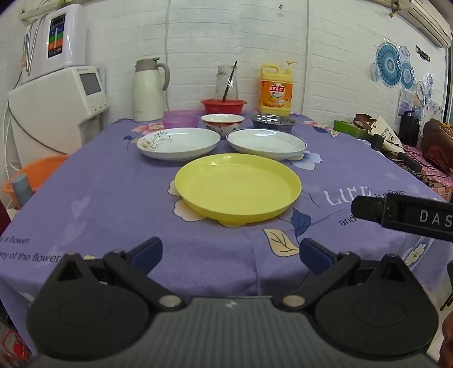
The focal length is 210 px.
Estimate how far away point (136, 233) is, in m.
0.22
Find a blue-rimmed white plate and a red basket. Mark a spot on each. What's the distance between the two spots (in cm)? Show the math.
Blue-rimmed white plate: at (266, 143), depth: about 49.0 cm
Red basket: at (222, 105), depth: about 73.5 cm
Difference in the image plane: about 22.9 cm
Depth difference = 73.5 - 49.0 = 24.5 cm
Straight-line distance = sqrt(difference in the image plane^2 + depth difference^2) = sqrt(22.9^2 + 24.5^2) = 33.5 cm
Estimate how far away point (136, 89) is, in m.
0.69
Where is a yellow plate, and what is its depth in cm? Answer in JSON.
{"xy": [237, 186], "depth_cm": 31.4}
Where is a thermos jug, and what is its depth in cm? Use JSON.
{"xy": [149, 89], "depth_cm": 69.6}
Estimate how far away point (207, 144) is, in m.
0.45
